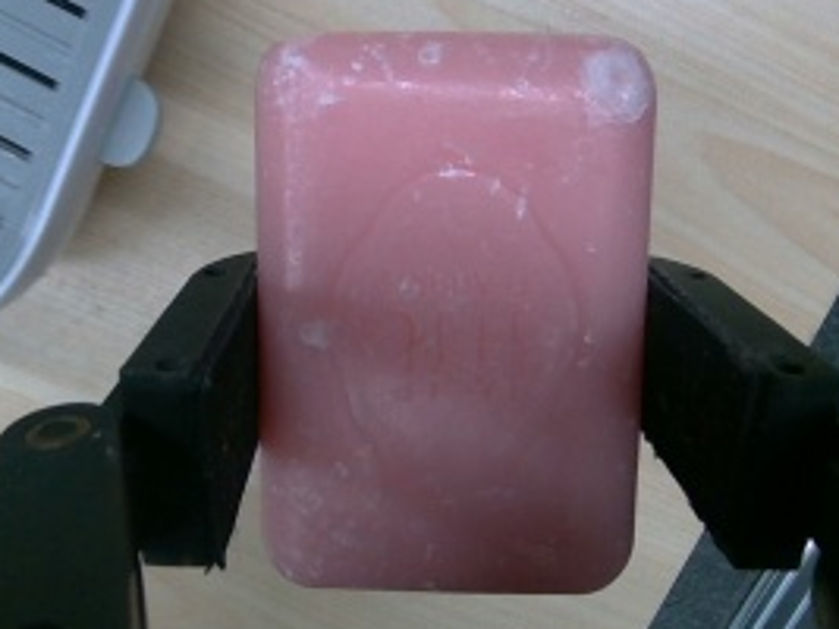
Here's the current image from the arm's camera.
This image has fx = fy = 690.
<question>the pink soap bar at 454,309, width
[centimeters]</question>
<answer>4.7 cm</answer>
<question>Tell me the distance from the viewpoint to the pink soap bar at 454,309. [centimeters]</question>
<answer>8.1 cm</answer>
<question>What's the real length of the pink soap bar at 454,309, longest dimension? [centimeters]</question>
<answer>6.8 cm</answer>
